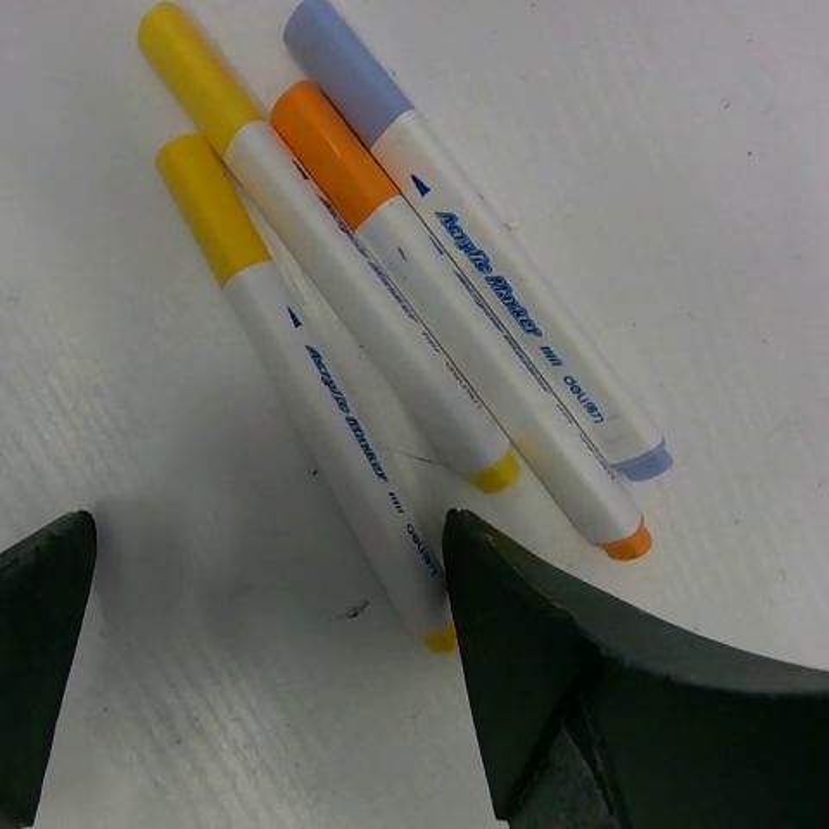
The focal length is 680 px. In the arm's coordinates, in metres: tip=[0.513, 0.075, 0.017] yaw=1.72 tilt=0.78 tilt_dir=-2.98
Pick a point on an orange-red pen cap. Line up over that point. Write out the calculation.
Orange-red pen cap: pixel (306, 120)
Going straight down, the gripper lands at: (278, 528)
Gap right in the image ~ 0.007 m
Gap up in the image ~ 0.086 m
Image right, in the arm's axes = (cos(yaw), sin(yaw)) = (cos(1.72), sin(1.72)) = (-0.149, 0.989)
Image up, in the arm's axes = (-sin(yaw), cos(yaw)) = (-0.989, -0.149)
Move = gap right * image right + gap up * image up = 0.007 * (-0.149, 0.989) + 0.086 * (-0.989, -0.149) = (-0.086, -0.006) m
Goal = tip + move = (0.513, 0.075) + (-0.086, -0.006) = (0.427, 0.069) m
Distance to move = sqrt((-0.086)**2 + (-0.006)**2) = 0.086 m
Lined up before the move (within 0.02 m)? 0.086 >= 0.02, so no
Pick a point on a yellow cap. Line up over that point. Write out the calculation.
Yellow cap: pixel (178, 50)
Going straight down, the gripper lands at: (278, 528)
Gap right in the image ~ -0.020 m
Gap up in the image ~ 0.101 m
Image right, in the arm's axes = (cos(yaw), sin(yaw)) = (cos(1.72), sin(1.72)) = (-0.149, 0.989)
Image up, in the arm's axes = (-sin(yaw), cos(yaw)) = (-0.989, -0.149)
Move = gap right * image right + gap up * image up = -0.020 * (-0.149, 0.989) + 0.101 * (-0.989, -0.149) = (-0.097, -0.035) m
Goal = tip + move = (0.513, 0.075) + (-0.097, -0.035) = (0.416, 0.040) m
Distance to move = sqrt((-0.097)**2 + (-0.035)**2) = 0.103 m
Lined up before the move (within 0.02 m)? 0.103 >= 0.02, so no
